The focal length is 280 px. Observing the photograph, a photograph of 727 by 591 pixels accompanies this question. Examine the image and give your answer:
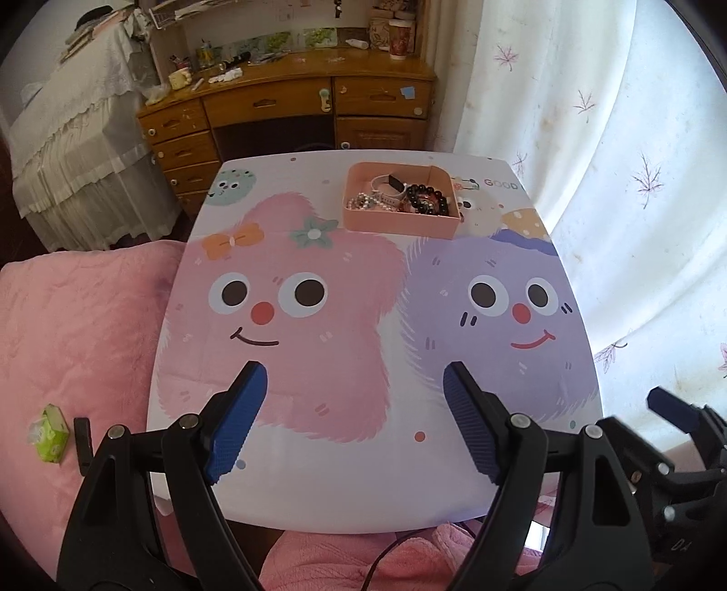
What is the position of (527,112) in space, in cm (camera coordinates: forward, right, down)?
(44.0, 37.4, -37.8)

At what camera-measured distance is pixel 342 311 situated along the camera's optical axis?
369 millimetres

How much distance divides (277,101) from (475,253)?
861mm

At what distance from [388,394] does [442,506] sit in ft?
0.531

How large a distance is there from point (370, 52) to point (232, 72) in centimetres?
58.8

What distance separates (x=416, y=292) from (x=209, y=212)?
40.4 centimetres

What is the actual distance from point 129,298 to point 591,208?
0.967 m

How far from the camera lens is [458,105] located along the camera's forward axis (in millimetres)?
610

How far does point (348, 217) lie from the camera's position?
0.416 meters

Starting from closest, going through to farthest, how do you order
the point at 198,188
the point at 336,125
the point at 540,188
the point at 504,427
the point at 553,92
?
the point at 504,427
the point at 553,92
the point at 540,188
the point at 336,125
the point at 198,188

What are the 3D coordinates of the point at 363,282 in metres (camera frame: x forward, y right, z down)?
(0.392, 0.010, -0.005)

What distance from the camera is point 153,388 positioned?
30.4 cm

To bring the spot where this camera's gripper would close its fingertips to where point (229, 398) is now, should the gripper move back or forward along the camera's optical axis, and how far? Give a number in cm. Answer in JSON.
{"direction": "back", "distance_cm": 4.4}

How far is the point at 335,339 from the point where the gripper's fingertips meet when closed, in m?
0.224

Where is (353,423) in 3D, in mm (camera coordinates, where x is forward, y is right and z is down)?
(297, -3, 161)

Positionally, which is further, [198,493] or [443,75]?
[443,75]

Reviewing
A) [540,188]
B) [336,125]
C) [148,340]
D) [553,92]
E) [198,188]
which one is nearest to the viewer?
[553,92]

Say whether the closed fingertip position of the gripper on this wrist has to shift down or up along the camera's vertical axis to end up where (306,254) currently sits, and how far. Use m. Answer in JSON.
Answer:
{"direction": "up", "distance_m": 0.081}

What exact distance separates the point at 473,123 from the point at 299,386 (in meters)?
0.678

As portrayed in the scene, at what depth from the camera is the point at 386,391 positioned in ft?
1.038

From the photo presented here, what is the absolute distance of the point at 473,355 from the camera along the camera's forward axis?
33.5cm

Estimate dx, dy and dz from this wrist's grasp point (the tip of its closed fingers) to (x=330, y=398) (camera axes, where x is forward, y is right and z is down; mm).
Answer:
(181, -31, 100)

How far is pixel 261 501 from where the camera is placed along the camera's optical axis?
9.57 inches

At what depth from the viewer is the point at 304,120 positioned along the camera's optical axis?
0.909m

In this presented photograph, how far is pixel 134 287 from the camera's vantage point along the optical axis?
53.8cm

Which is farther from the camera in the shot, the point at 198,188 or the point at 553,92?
the point at 198,188

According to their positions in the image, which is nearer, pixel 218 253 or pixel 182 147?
pixel 218 253
